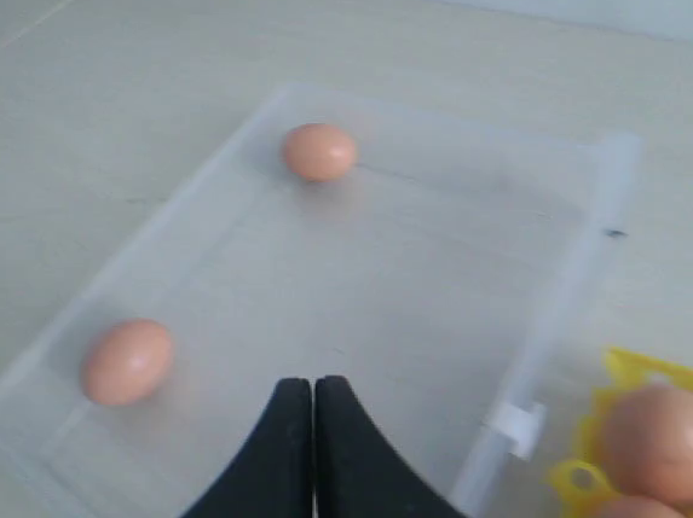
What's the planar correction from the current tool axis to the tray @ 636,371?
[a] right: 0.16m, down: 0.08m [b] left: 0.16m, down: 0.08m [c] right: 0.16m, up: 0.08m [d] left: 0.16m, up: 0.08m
a
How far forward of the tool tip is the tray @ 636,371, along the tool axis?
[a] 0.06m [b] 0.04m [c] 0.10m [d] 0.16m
d
